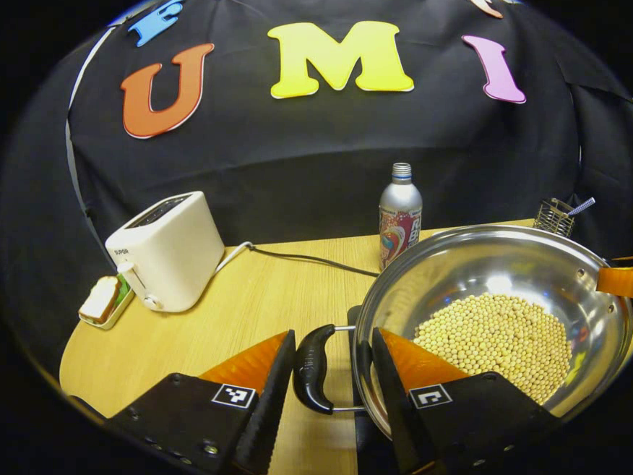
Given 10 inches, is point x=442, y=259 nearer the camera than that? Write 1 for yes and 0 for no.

1

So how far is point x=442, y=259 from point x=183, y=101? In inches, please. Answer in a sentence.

I get 25.4 inches.

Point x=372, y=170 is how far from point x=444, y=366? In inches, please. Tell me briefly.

Straight line: 20.2 inches.

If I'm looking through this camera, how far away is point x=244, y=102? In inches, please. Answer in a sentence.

The camera is 17.0 inches from point x=244, y=102.

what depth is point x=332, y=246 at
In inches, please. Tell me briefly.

17.2 inches or so.

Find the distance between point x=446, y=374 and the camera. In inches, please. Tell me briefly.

Looks like 2.8 inches.

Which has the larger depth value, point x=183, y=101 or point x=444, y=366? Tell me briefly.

Farther: point x=183, y=101

